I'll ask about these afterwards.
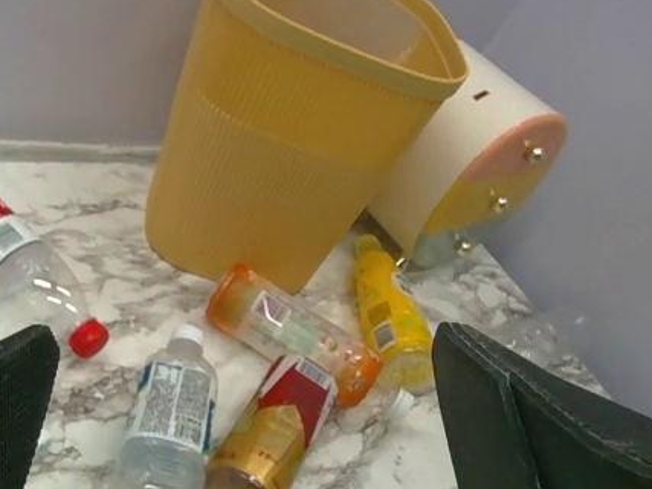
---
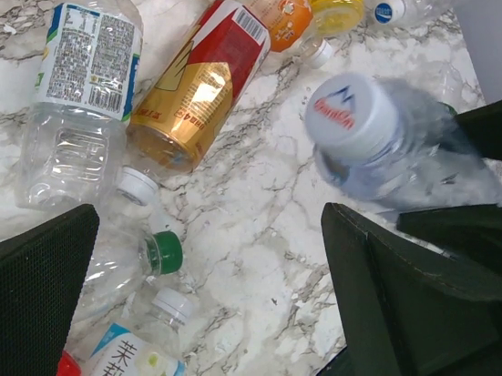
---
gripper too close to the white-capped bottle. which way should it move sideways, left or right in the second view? Right.
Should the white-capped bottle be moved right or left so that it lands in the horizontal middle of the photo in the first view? Right.
